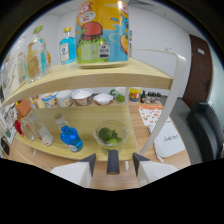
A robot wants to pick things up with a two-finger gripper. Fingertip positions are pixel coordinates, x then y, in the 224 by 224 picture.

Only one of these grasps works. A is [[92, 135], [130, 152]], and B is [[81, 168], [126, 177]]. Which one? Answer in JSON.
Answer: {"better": "A", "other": "off_balance"}

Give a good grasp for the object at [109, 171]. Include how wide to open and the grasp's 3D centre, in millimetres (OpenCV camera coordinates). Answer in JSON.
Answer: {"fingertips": [[90, 145], [131, 138]], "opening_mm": 80, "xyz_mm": [0, 55, 156]}

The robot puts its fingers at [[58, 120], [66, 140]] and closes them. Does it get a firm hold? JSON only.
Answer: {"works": true}

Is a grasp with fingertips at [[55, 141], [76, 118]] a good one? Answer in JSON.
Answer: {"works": true}

